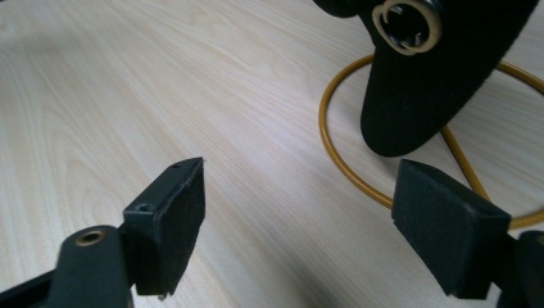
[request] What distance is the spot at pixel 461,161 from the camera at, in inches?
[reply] 6.7 inches or so.
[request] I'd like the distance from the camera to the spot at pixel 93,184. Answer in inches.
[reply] Depth: 7.4 inches.
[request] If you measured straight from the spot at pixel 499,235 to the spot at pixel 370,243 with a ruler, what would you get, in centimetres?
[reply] Somewhere around 8.9 centimetres.
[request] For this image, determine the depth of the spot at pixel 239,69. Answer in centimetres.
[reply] Roughly 24.8 centimetres.
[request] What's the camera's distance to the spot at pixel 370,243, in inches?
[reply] Maybe 5.8 inches.
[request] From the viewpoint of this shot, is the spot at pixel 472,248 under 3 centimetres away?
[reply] No.
